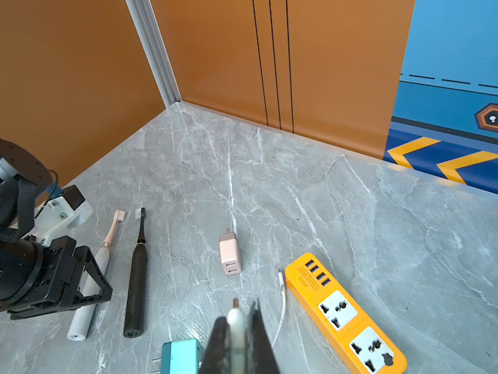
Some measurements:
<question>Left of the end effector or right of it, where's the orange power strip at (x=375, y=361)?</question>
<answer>I'd say right.</answer>
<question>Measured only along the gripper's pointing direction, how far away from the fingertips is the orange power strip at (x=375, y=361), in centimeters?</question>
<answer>Approximately 12.6 centimeters.</answer>
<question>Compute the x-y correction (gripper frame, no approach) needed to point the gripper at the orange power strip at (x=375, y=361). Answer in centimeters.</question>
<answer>Go 14.5 centimeters to the right and 22.0 centimeters down.</answer>
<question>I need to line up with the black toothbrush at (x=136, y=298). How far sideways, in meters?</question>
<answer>I'd say 0.153 meters to the left.</answer>
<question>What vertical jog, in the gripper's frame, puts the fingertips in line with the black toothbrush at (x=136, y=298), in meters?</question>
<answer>The gripper's vertical error to the black toothbrush at (x=136, y=298), expressed in its own frame, is 0.254 meters down.</answer>
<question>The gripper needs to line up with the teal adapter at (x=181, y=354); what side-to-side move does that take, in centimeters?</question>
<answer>It comes to 7.2 centimeters to the left.</answer>
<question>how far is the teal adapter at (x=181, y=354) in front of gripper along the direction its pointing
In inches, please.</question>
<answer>6.0 inches more.</answer>
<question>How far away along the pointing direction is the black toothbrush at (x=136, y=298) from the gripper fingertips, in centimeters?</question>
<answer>23.0 centimeters in the pointing direction.</answer>
